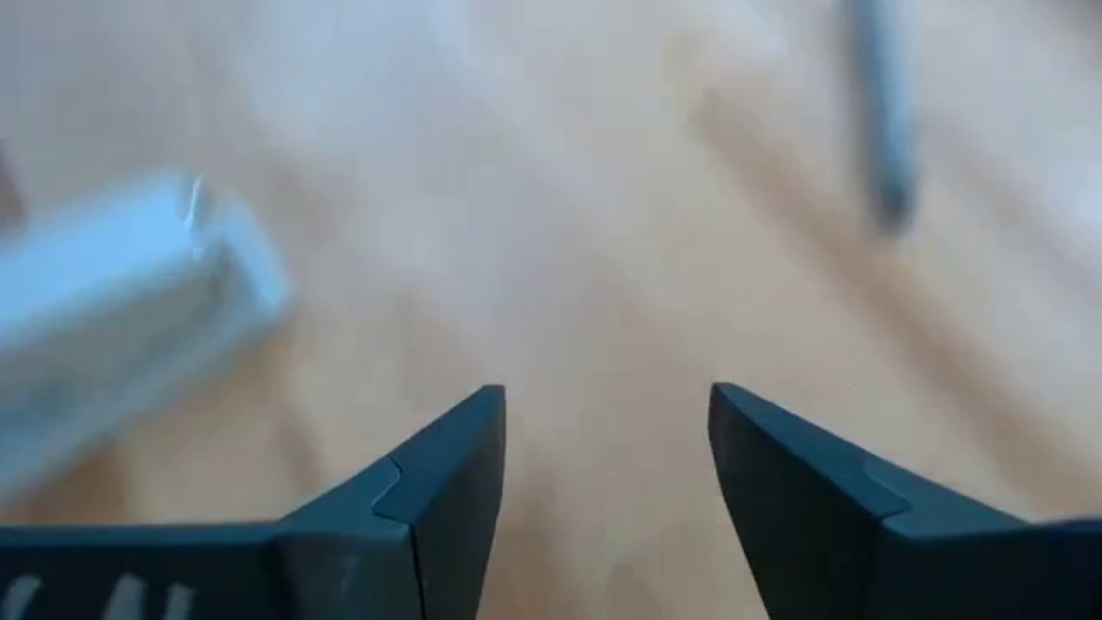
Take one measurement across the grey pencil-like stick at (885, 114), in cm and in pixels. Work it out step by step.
Real size ≈ 1.3 cm
Edge pixels: (870, 116), (912, 111)
Size in the image = √((912 - 870)² + (116 - 111)²) = 42 px
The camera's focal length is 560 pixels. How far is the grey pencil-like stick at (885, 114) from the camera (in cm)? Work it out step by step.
Depth = focal length × real size / size in the image = 560 × 1.3 / 42 = 17.3 cm
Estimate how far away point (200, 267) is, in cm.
12.3
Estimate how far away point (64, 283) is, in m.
0.115
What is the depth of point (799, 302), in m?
0.147
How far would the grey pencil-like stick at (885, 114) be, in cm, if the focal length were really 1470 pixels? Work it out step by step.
Depth = focal length × real size / size in the image = 1470 × 1.3 / 42 = 45.5 cm
